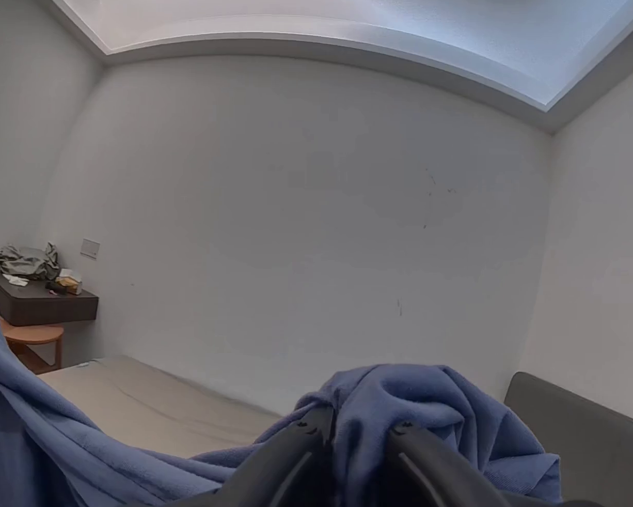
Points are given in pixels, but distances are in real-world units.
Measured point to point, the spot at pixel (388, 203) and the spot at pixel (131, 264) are 1.38 m apart.
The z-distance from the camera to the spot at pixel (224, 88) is 1.52 m.
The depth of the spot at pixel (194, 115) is 1.51 m.
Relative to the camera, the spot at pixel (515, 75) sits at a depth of 1.24 m.
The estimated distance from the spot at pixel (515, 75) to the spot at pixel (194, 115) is 1.84 m.
